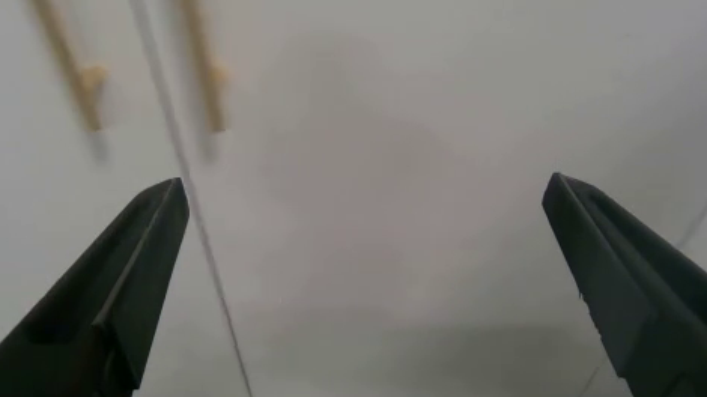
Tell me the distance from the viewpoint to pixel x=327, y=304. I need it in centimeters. 45.6 centimeters
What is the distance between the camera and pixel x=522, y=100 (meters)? 0.310 meters
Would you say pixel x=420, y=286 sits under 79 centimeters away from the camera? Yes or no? Yes
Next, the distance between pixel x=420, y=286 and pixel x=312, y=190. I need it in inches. 5.8 inches
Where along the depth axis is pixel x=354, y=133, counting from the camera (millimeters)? 324 millimeters
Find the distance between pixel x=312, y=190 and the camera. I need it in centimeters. 35.8 centimeters
